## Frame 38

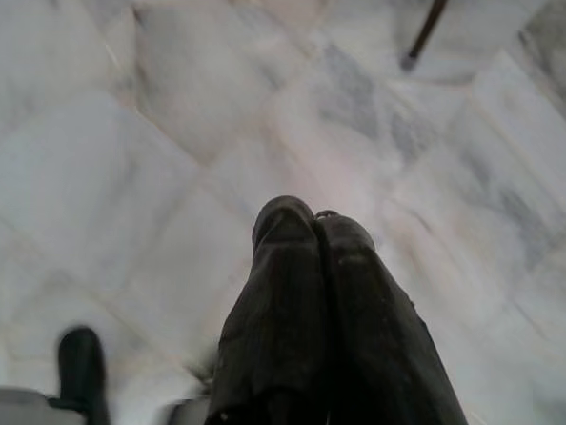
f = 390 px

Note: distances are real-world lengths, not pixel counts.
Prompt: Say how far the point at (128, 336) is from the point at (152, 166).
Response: About 28.7 centimeters.

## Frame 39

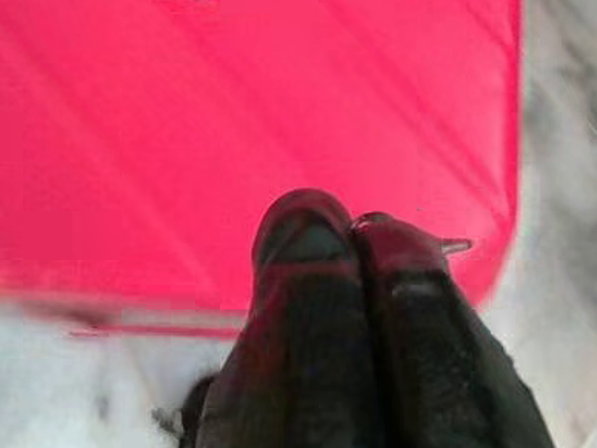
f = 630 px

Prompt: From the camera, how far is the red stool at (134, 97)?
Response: About 24.5 centimeters.

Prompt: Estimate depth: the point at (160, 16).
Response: About 25.1 centimeters.

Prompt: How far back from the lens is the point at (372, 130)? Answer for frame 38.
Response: About 70.4 centimeters.

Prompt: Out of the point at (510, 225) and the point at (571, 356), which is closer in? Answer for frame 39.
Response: The point at (510, 225).

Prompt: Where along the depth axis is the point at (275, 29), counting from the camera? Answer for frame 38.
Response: About 72.1 centimeters.

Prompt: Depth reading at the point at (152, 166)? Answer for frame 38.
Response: About 67.7 centimeters.

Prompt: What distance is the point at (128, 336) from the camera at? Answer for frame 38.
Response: About 64.0 centimeters.

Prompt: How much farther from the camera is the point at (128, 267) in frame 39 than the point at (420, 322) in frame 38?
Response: 17.1 centimeters.

